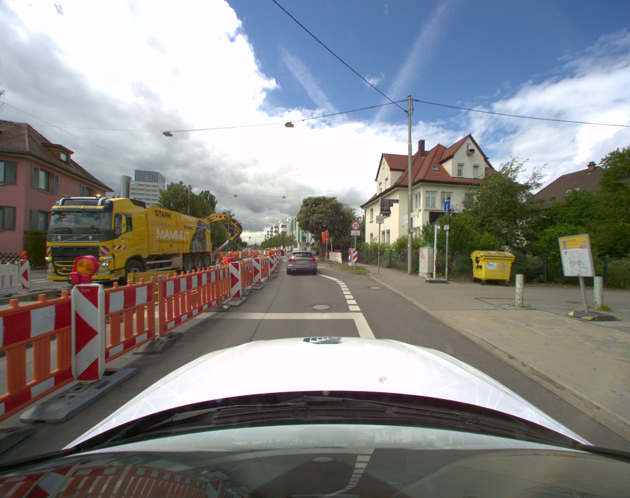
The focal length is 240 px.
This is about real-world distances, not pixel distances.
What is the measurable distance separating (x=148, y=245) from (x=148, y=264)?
91 centimetres

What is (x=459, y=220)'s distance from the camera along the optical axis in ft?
37.3

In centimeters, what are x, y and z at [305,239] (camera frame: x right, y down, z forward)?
(-451, -239, 7476)

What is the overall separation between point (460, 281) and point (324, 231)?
639 inches

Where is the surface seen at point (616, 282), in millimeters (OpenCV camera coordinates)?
(13206, 1545, 10459)

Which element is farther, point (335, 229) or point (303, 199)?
point (303, 199)

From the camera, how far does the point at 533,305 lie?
5939mm

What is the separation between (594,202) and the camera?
60.4ft

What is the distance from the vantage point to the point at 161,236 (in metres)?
12.3

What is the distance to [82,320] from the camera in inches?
101

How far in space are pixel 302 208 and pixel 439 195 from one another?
13.9 meters

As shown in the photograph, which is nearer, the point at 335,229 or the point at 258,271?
the point at 258,271

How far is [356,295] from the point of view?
7.70 metres

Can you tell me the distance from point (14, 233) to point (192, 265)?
1127 centimetres

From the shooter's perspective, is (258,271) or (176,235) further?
(176,235)

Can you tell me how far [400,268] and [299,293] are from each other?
9.63 metres

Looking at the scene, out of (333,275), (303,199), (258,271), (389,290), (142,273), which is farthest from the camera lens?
(303,199)

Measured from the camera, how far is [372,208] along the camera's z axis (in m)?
29.8

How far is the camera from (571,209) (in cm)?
1973

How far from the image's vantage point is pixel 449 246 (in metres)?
11.4

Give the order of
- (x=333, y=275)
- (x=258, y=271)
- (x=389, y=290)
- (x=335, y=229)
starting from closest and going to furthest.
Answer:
(x=389, y=290) < (x=258, y=271) < (x=333, y=275) < (x=335, y=229)

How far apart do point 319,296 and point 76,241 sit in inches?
374

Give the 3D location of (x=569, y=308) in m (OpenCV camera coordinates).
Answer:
(5.98, 1.43, 5.64)
